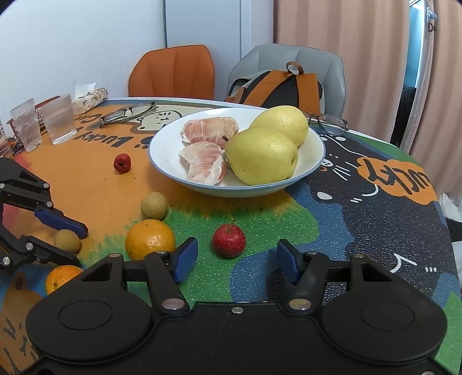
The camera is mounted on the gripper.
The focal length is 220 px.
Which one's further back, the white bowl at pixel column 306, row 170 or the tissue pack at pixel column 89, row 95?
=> The tissue pack
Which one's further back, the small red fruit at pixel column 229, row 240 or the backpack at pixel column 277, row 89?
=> The backpack
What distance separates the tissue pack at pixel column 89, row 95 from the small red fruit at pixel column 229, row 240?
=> 0.69 m
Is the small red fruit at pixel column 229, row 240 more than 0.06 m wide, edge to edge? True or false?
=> False
